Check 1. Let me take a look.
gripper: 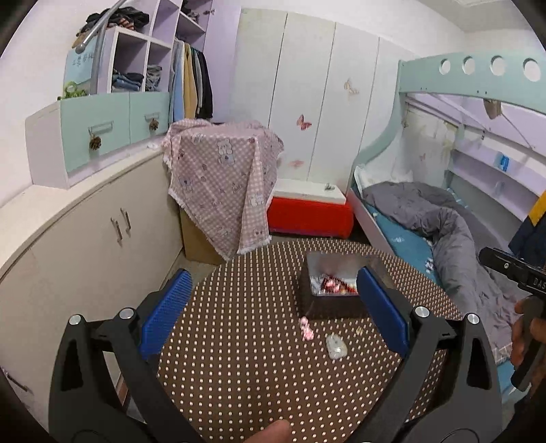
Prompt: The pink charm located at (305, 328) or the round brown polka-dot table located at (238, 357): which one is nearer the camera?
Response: round brown polka-dot table

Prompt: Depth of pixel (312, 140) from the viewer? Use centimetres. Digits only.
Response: 164.8

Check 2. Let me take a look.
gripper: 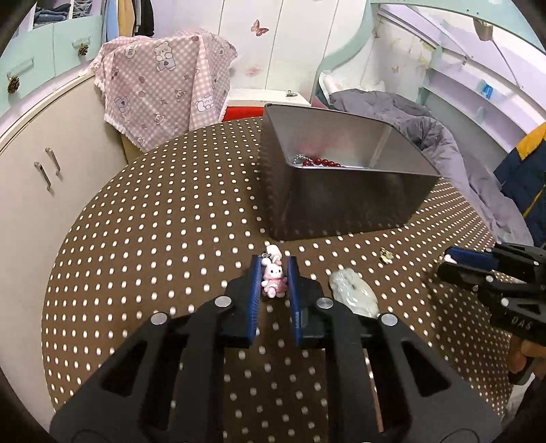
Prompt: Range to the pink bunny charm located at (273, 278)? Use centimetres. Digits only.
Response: 12.3

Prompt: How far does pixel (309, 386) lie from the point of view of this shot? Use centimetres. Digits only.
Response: 8.8

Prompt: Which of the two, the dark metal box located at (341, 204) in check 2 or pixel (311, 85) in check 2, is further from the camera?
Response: pixel (311, 85) in check 2

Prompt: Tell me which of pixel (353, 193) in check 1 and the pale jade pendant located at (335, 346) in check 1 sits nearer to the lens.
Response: pale jade pendant located at (335, 346) in check 1

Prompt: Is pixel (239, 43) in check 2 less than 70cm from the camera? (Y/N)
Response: N

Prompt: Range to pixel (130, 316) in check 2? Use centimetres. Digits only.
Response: 9.8

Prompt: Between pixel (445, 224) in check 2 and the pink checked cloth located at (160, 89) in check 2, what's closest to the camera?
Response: pixel (445, 224) in check 2

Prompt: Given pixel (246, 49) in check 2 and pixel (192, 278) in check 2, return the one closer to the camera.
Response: pixel (192, 278) in check 2

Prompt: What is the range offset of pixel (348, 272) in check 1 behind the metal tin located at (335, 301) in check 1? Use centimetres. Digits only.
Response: 9.6

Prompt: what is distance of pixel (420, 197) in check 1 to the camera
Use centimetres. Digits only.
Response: 134.2

